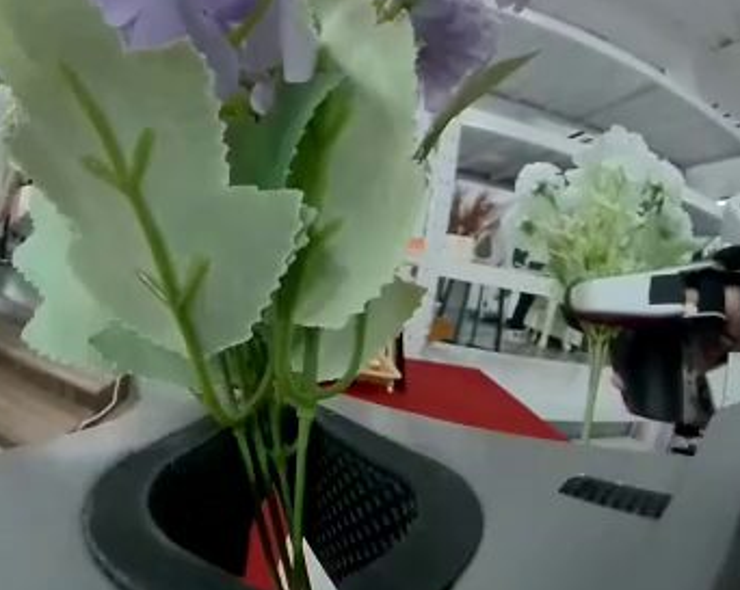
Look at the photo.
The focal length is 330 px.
[request] How far is the point at (100, 206) from the point at (278, 145), in centimetres? A rough figure will do. Number only.
[reply] 4
[request] Estimate how far from the lens the point at (412, 485) is. (Unit: centimetres) A rough figure will do. Number only.
[reply] 7
[request] How far into the scene is the point at (260, 217), counting from the camera, in centimetres? A rough figure will do. Number only.
[reply] 6
